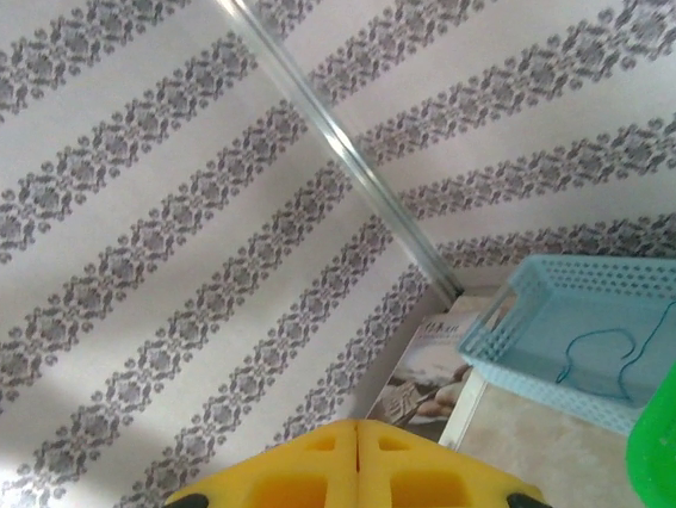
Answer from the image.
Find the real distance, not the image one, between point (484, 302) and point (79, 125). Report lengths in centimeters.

Best guess: 72.8 centimeters.

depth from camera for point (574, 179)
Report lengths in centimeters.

Approximately 63.2 centimeters.

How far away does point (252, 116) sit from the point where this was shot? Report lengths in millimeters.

803 millimeters, roughly.

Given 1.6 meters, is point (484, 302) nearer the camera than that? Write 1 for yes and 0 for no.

1

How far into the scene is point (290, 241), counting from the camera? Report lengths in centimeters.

About 82.8 centimeters from the camera.

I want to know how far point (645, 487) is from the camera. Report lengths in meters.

Around 0.368 meters.

